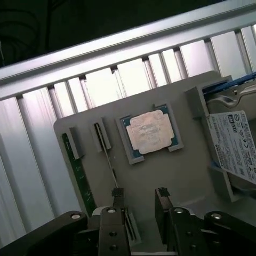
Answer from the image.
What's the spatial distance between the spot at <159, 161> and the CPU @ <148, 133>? About 4.0 cm.
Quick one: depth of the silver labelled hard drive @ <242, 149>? About 17.1 cm.
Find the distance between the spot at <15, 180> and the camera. About 25.1 cm.
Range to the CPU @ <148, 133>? About 23.3 cm.
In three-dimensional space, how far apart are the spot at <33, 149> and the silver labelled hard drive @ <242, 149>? About 22.2 cm.
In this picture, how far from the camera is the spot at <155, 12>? About 104.5 cm.
